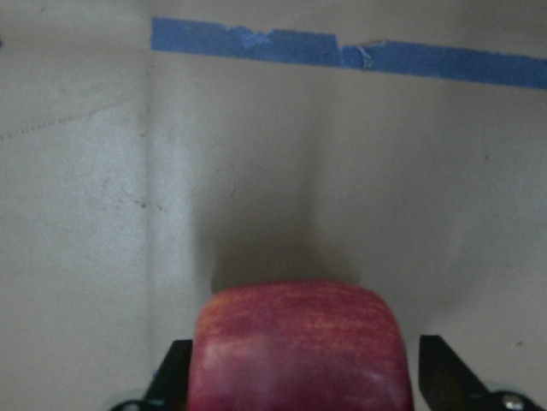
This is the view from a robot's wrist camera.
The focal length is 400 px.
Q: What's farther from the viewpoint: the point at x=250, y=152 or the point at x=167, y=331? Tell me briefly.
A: the point at x=167, y=331
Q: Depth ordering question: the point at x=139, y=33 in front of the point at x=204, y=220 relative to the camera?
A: yep
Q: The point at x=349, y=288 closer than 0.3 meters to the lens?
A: yep
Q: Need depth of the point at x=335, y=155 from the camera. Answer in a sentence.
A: I'd say 0.141 meters.
